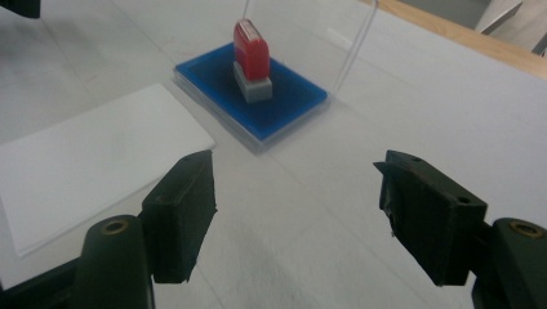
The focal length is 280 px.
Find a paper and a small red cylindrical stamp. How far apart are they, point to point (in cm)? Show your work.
Paper: pixel (75, 166), depth: about 21.7 cm
Small red cylindrical stamp: pixel (249, 43), depth: about 22.0 cm
Difference in the image plane: about 16.7 cm
Depth difference = 22.0 - 21.7 = 0.3 cm
Total distance = sqrt(difference in the image plane^2 + depth difference^2) = sqrt(16.7^2 + 0.3^2) = 16.7 cm
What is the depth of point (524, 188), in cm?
21.7
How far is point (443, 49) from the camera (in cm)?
34.7
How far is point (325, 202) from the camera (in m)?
0.204
